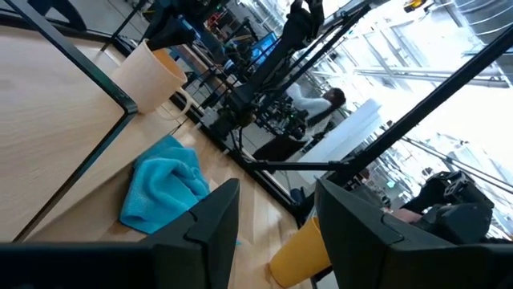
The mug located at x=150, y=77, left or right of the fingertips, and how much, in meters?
left: 0.176
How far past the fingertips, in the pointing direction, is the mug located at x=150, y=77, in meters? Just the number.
0.310
